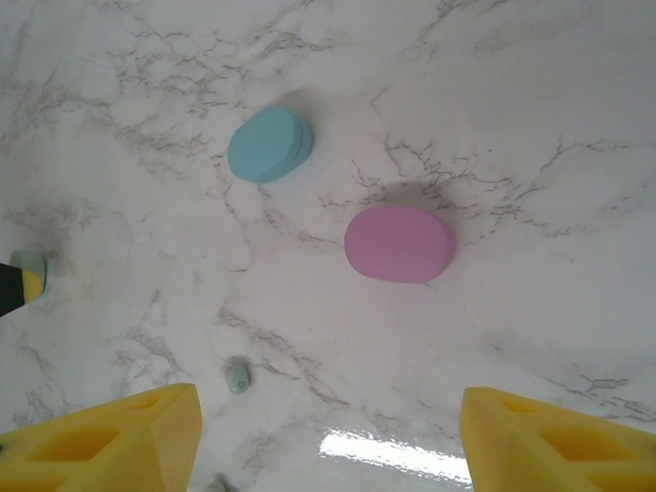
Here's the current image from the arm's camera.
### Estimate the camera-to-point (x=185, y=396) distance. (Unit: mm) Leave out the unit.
84

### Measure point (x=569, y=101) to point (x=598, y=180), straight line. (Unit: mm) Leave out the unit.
41

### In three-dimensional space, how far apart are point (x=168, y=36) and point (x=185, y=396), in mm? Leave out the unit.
361

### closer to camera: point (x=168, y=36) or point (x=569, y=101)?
point (x=569, y=101)

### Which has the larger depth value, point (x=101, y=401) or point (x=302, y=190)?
point (x=101, y=401)

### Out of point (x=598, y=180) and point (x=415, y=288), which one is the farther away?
point (x=415, y=288)

